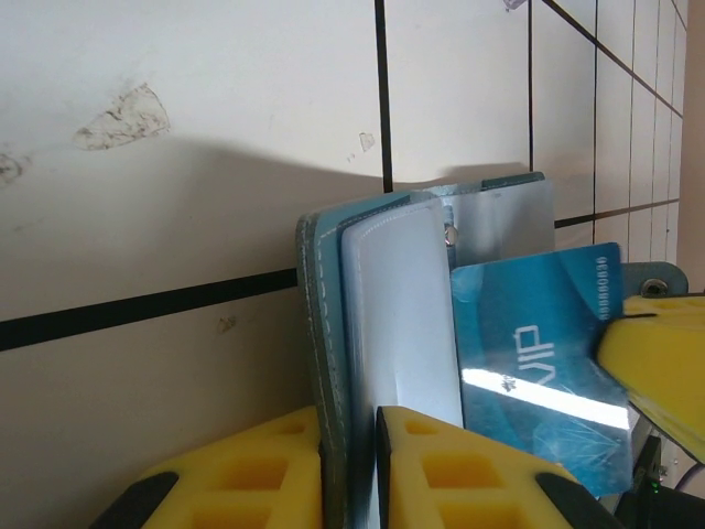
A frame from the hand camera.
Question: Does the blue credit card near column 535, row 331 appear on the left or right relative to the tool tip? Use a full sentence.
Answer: Horizontally, the blue credit card near column 535, row 331 is offset from the gripper to the right.

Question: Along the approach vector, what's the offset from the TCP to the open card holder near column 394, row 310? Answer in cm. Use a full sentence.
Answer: Along where the gripper points, the separation between its tips and the open card holder near column 394, row 310 is 1.6 cm.

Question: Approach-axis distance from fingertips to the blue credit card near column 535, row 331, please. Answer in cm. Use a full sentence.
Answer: Ignoring sideways offset, the blue credit card near column 535, row 331 is ahead of the fingertips along the approach axis by 4.4 cm.

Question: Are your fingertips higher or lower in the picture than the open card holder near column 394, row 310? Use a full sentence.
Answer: The fingertips are lower in the picture.

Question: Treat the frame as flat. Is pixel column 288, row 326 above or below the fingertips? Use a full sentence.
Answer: Pixel column 288, row 326 appears above the fingertips in the frame.

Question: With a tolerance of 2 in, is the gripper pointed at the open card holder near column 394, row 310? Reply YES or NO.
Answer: YES

